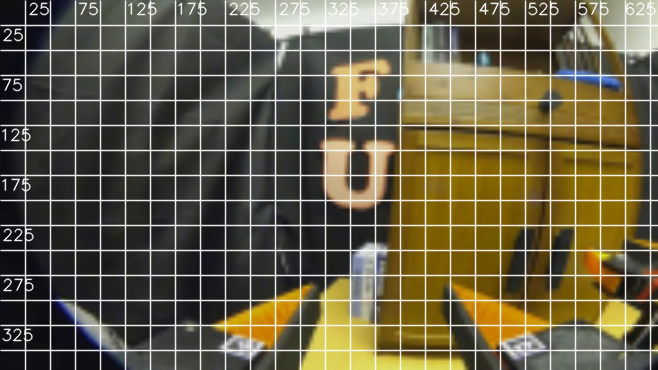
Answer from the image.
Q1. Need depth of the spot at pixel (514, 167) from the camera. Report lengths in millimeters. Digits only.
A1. 184

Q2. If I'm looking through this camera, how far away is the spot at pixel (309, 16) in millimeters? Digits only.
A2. 997

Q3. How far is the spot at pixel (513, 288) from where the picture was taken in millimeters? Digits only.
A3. 179

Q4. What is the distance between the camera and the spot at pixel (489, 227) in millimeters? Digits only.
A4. 196

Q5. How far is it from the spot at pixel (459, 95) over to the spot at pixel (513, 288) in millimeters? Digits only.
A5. 228

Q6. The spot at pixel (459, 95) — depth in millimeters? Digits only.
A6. 196

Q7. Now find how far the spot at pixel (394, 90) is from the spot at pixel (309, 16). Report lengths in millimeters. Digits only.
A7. 856

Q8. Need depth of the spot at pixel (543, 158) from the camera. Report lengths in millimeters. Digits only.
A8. 171

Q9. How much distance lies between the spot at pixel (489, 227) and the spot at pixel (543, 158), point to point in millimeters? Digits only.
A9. 94

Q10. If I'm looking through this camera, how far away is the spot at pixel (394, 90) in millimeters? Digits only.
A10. 576

